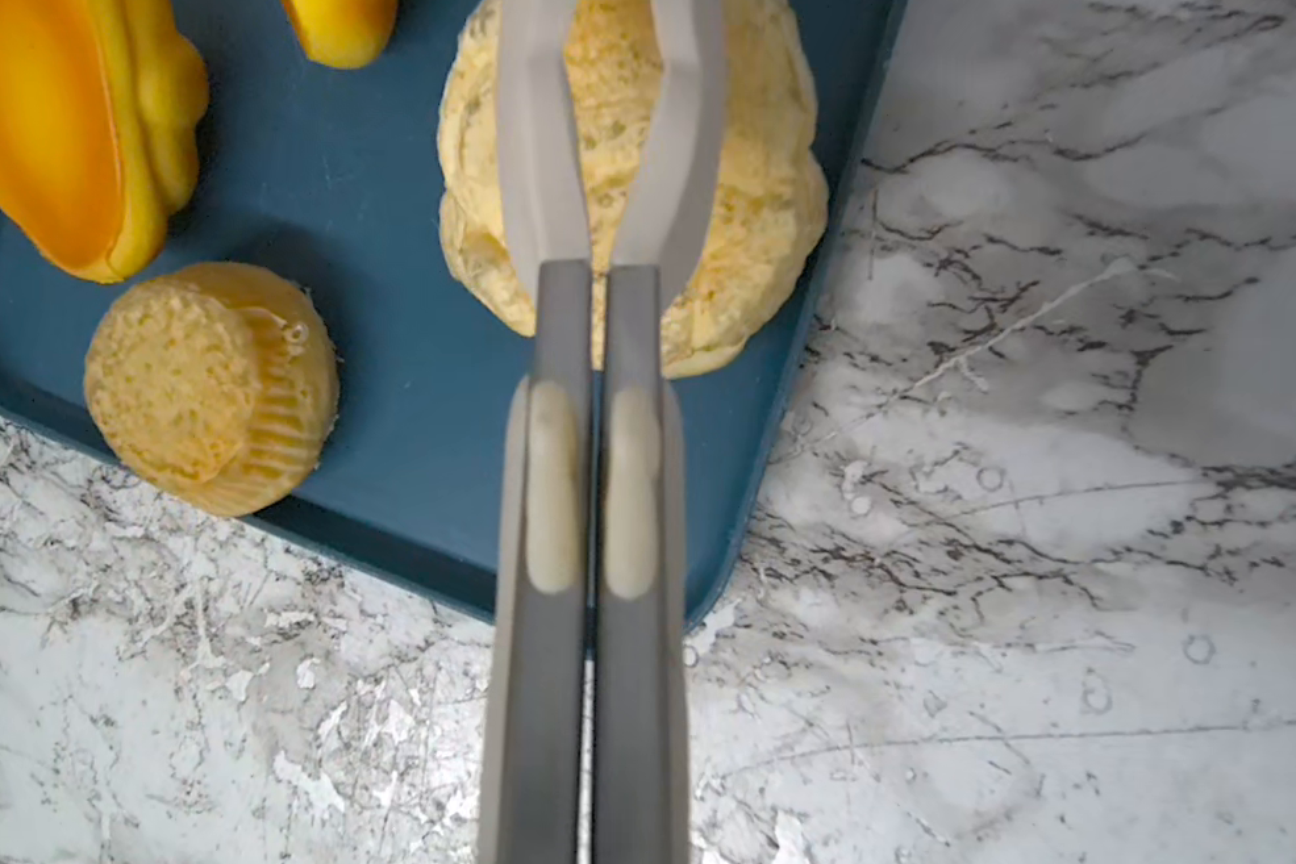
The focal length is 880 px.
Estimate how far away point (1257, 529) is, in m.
0.186
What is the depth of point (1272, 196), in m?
0.184
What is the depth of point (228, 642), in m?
0.280
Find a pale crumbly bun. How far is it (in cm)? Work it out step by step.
Pixel: (207, 353)
Opposite edges: (101, 323), (326, 436)
Size in the image = √((326 - 101)² + (436 - 323)²) = 252 px
Physical size ≈ 6.5 cm
Distance from the camera = focal length · physical size / size in the image = 880 · 6.5 / 252 = 22.7 cm
